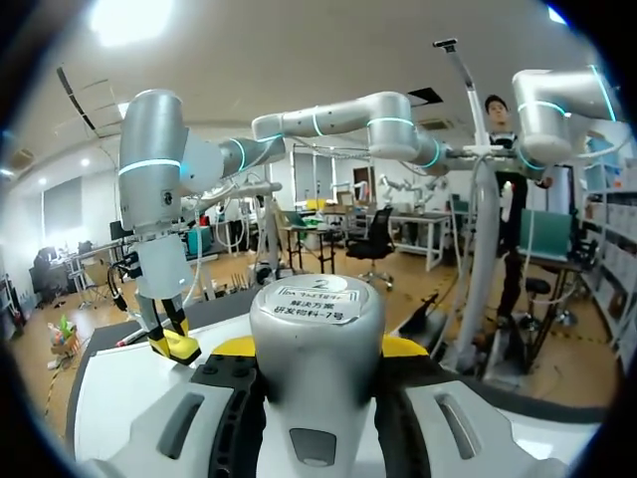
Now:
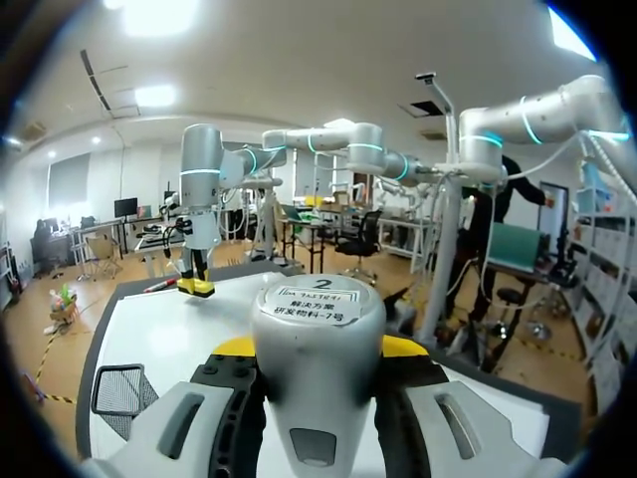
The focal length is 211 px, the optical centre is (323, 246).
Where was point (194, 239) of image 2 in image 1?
[147, 283]
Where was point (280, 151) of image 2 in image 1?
[276, 141]
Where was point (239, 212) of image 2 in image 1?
[238, 223]
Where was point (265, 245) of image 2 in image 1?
[269, 256]
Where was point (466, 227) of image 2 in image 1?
[504, 218]
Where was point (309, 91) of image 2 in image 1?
[300, 88]
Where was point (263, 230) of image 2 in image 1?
[266, 240]
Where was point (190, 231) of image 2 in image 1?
[138, 271]
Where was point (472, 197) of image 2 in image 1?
[509, 183]
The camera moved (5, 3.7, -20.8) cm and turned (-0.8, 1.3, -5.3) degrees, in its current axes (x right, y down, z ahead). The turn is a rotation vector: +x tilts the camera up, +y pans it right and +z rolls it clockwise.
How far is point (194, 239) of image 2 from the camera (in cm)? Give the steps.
In image 1: (147, 283)
Lens distortion: too large to triangulate
Depth by eye ≈ 39.9 cm
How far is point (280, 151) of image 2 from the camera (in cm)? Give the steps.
In image 1: (276, 141)
Lens distortion: too large to triangulate
Depth by eye ≈ 79.1 cm
